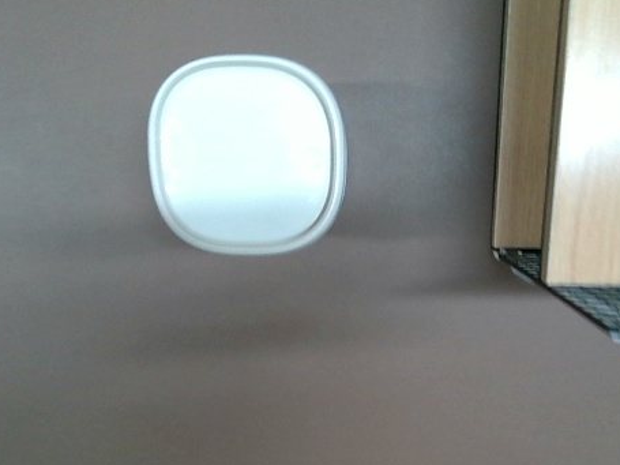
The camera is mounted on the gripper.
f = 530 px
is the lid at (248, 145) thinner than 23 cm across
yes
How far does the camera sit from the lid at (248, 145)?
around 35.2 cm
